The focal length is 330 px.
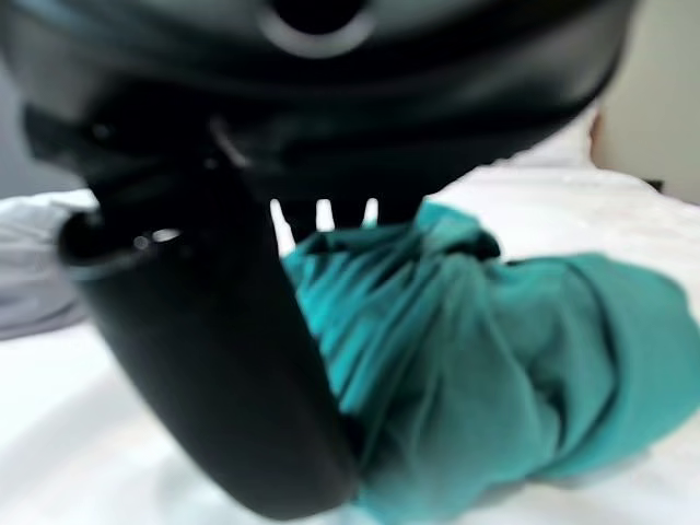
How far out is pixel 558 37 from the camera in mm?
66

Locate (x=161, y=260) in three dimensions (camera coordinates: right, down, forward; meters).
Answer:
(-0.037, -0.002, 0.065)

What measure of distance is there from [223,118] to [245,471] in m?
0.087

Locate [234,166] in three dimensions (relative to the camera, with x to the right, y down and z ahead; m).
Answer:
(-0.024, -0.022, 0.068)

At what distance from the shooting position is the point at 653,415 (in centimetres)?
12.1

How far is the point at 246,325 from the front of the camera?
0.068 meters

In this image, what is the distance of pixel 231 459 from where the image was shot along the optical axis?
0.087 meters

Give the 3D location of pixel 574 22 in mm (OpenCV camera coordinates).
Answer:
(45, -50, 65)

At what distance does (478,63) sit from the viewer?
6.6 centimetres

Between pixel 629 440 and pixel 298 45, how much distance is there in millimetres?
165

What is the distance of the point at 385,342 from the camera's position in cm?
10.3

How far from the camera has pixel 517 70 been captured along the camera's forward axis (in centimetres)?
6.6

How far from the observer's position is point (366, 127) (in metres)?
0.067

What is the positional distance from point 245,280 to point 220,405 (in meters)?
0.027

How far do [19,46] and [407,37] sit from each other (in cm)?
8.0

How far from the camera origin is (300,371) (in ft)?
0.235

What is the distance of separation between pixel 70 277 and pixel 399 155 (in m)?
0.071

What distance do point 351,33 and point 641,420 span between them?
0.512 ft
